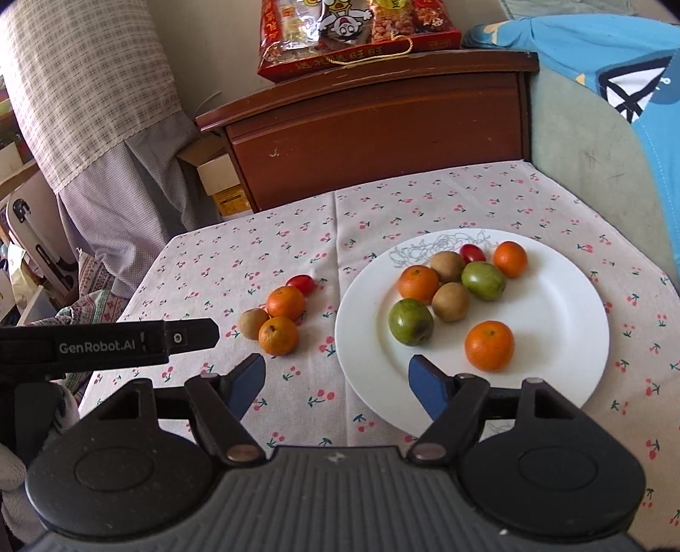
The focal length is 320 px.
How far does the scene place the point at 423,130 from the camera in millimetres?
384

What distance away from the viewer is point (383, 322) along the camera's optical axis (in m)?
0.231

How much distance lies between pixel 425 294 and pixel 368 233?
4.98 inches

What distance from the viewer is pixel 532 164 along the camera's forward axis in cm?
39.1

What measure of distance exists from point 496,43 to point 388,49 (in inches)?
7.86

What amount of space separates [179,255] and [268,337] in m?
0.277

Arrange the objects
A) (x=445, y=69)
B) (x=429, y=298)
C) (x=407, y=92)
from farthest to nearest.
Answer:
(x=407, y=92), (x=445, y=69), (x=429, y=298)

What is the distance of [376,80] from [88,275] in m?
0.628

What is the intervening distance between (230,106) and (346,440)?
41.5 centimetres

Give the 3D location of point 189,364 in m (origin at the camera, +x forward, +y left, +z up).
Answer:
(0.257, 0.131, -0.071)

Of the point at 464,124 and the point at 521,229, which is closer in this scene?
the point at 521,229

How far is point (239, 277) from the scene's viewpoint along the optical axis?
1.110 ft

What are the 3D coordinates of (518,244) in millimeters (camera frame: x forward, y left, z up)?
(222, -146, 33)

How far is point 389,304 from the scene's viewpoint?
0.798 ft

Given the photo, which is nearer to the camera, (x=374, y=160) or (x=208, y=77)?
(x=374, y=160)

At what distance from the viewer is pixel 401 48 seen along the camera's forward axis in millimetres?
446

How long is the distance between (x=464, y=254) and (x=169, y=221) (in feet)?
1.858

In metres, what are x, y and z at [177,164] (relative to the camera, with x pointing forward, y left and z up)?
(0.569, 0.331, 0.253)

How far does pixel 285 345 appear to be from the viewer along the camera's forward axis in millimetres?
230

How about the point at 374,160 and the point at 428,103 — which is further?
the point at 374,160

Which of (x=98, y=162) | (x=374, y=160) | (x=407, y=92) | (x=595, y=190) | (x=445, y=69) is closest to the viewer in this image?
(x=595, y=190)

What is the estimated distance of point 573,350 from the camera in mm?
160

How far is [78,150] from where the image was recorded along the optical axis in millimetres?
417
